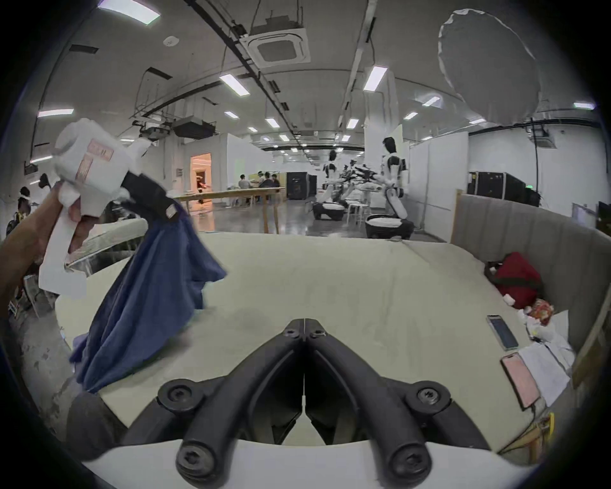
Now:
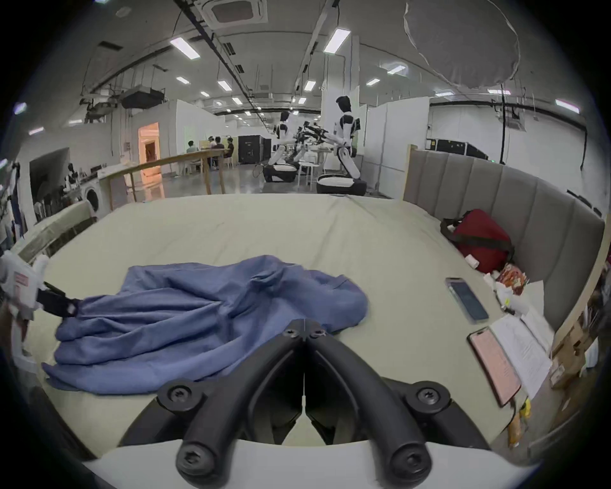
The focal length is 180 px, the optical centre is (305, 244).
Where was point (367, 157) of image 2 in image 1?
[411, 195]
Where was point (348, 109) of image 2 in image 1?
[394, 150]
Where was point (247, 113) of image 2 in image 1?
[294, 149]
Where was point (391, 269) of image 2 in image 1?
[446, 310]
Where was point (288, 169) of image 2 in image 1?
[337, 208]
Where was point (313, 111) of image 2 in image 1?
[356, 148]
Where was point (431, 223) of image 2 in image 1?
[476, 266]
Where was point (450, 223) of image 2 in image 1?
[492, 266]
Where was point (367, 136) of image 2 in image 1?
[411, 173]
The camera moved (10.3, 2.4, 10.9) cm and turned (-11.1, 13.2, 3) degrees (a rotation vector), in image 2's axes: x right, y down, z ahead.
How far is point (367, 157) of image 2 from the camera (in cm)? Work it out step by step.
Match in image 1: (411, 195)
Lens distortion: too large to triangulate
Estimated depth ≈ 335.4 cm
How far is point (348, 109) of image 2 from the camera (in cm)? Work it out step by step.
Match in image 1: (394, 150)
Lens distortion: too large to triangulate
Estimated depth ≈ 195.8 cm
